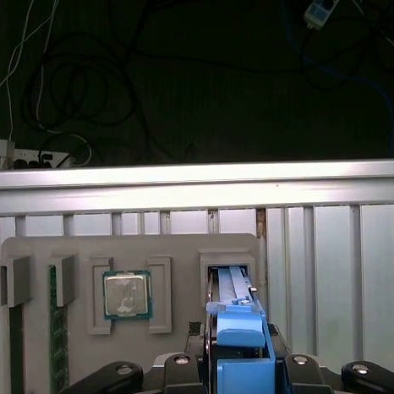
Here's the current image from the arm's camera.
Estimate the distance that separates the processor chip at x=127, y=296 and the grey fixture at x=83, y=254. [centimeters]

4.9 cm

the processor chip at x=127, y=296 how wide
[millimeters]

38 mm

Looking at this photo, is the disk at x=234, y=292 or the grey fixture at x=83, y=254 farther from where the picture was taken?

The grey fixture

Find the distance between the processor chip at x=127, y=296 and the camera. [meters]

0.256 m

